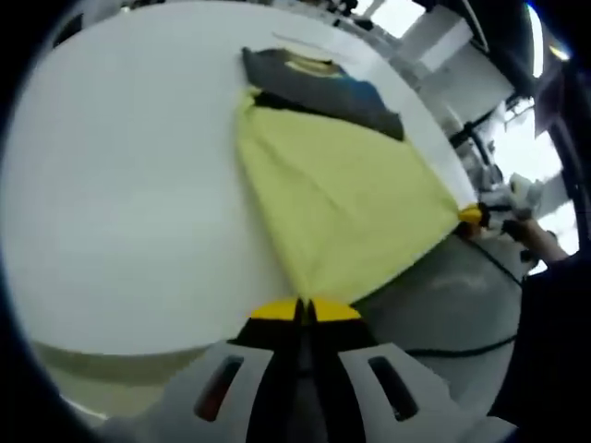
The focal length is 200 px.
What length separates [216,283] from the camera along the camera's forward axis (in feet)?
0.442

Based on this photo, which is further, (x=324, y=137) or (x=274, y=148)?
(x=324, y=137)

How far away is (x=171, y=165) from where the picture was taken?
147 millimetres

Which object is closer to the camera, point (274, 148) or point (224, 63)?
point (274, 148)

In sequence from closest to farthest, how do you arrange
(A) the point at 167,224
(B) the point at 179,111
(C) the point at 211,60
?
(A) the point at 167,224, (B) the point at 179,111, (C) the point at 211,60

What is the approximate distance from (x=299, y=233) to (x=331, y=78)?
334 millimetres

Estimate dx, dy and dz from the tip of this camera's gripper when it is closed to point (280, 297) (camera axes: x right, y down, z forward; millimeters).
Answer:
(-16, 17, 28)

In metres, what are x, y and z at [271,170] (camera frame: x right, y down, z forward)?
(-0.030, -0.043, 0.178)

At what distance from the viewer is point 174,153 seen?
0.152 metres

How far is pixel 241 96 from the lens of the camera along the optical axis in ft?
0.686

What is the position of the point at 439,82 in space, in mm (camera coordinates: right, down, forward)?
(3289, -3234, 3034)

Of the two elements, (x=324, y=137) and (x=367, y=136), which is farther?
(x=367, y=136)

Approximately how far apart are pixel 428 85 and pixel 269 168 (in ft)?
17.785

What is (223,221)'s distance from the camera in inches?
6.06

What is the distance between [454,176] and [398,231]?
487 millimetres

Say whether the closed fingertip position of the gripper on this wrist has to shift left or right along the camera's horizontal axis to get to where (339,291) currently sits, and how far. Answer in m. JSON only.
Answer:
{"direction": "right", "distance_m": 0.031}

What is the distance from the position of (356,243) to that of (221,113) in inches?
8.00

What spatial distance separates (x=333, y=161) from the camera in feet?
0.701

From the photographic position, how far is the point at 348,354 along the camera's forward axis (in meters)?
0.058

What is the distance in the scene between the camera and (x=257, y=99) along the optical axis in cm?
21.4

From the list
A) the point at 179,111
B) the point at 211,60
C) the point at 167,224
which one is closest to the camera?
the point at 167,224

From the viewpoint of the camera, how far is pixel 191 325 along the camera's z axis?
0.114m

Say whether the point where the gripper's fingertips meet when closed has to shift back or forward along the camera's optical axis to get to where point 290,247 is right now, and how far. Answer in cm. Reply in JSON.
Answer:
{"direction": "forward", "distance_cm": 3.3}

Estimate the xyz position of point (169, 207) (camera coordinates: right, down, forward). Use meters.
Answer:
(-0.111, -0.008, 0.136)

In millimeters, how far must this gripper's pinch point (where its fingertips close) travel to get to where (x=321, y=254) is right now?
44

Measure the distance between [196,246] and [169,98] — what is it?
18.8 cm

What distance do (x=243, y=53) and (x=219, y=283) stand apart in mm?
361
